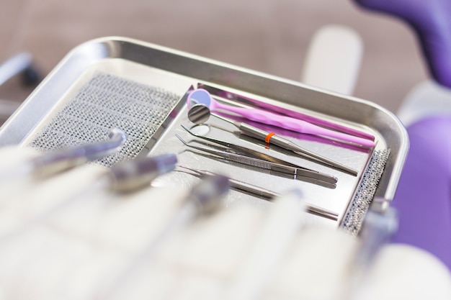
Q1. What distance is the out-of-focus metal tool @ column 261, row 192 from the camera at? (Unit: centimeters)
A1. 65.1 cm

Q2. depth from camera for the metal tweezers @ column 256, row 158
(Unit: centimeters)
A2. 67.8 cm

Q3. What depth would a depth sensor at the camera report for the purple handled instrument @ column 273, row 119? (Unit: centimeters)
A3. 70.1 cm

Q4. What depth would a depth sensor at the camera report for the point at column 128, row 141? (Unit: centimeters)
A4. 68.4 cm

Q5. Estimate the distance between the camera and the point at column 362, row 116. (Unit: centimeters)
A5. 70.4 cm

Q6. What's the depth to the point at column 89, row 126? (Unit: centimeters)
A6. 69.5 cm

